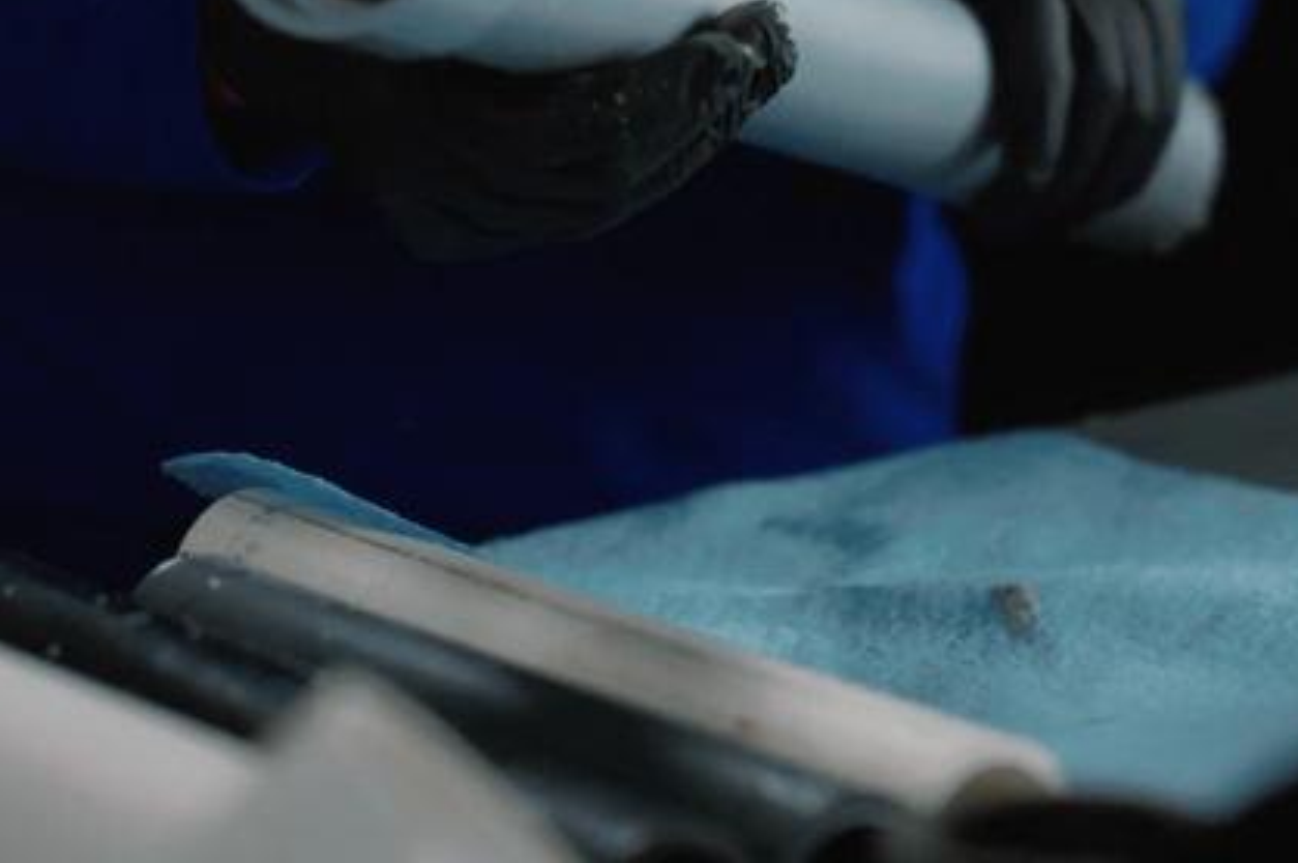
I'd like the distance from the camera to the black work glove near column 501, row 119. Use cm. 98 centimetres
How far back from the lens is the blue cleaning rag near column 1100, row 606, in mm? 991 millimetres
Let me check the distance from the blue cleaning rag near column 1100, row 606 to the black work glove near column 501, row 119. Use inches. 7 inches
